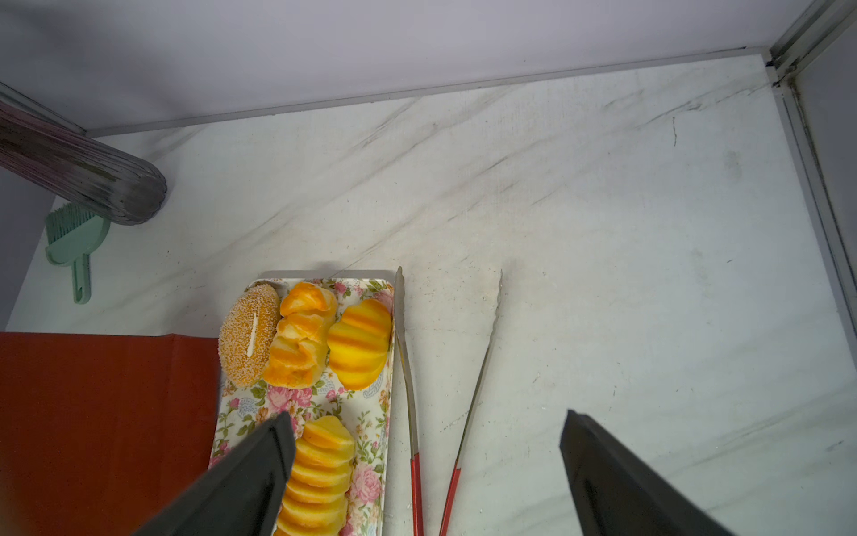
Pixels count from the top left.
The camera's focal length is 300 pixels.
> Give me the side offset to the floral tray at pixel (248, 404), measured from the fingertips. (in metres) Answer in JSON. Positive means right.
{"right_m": -0.220}
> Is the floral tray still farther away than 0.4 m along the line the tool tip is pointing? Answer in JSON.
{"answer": false}
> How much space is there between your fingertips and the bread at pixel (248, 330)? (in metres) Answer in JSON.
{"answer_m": 0.325}
